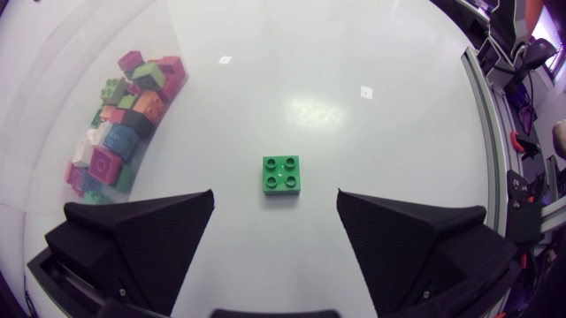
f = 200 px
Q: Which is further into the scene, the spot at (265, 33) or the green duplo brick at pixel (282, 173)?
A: The spot at (265, 33)
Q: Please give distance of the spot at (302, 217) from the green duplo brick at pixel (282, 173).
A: 45 mm
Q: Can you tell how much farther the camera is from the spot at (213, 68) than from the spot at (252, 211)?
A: 82 mm
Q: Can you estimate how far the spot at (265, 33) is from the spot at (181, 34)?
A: 167 mm
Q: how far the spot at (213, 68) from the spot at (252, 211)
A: 197 mm
